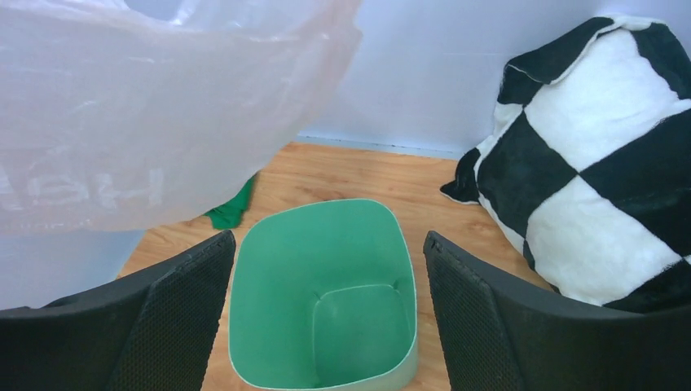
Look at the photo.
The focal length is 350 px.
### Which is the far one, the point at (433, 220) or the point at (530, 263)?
the point at (433, 220)

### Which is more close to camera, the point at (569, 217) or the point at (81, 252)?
the point at (569, 217)

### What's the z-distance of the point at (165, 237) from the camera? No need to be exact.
32 in

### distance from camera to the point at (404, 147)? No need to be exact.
32 in

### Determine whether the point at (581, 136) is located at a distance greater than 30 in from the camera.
nope

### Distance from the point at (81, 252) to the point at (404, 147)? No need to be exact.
30 in

